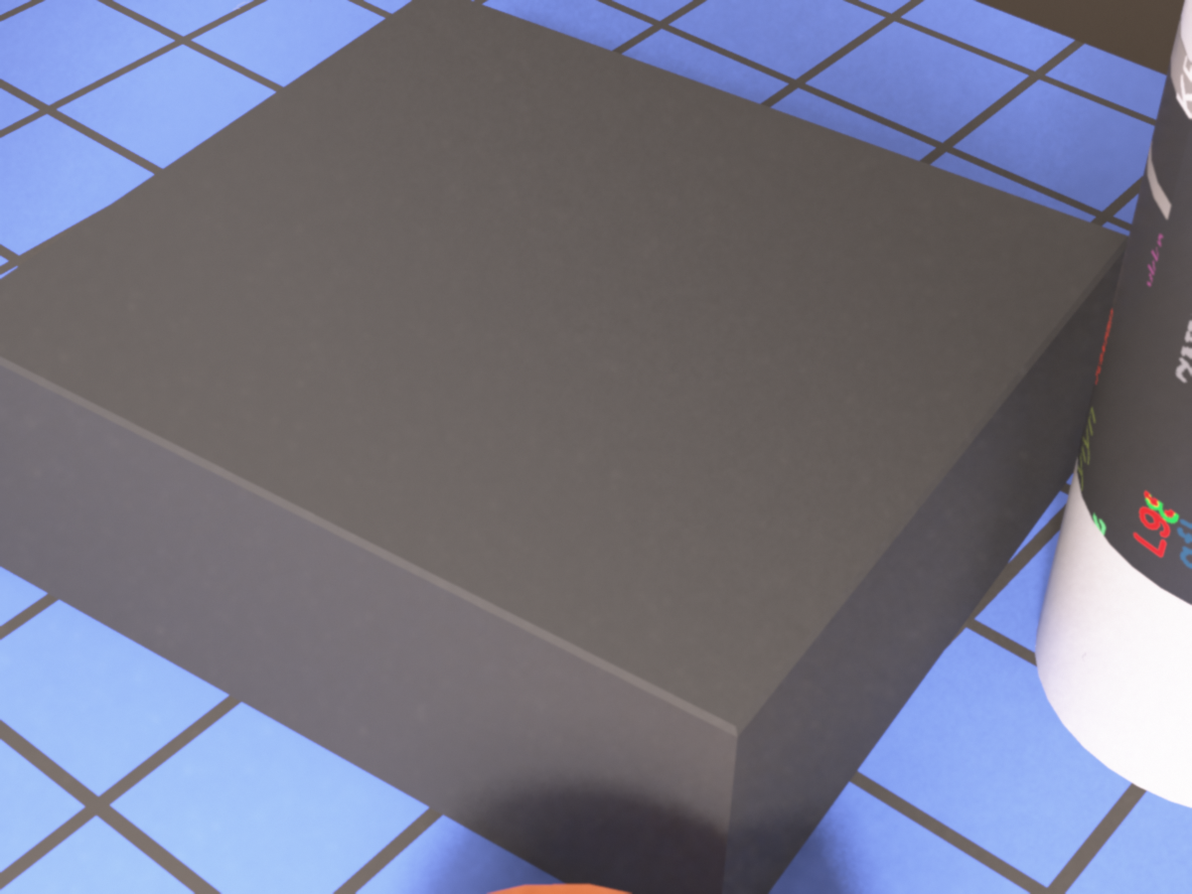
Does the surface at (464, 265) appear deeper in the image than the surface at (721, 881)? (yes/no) Yes
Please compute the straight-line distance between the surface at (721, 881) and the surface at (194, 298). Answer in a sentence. The Euclidean distance from the surface at (721, 881) to the surface at (194, 298) measures 12.2 cm.
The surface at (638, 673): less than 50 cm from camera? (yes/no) Yes
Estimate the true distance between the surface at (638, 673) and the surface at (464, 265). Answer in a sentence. The straight-line distance between the surface at (638, 673) and the surface at (464, 265) is 9.0 cm.
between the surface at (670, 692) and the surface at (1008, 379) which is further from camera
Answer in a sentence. Between the surface at (670, 692) and the surface at (1008, 379), the greater distance from the camera belongs to the surface at (1008, 379).
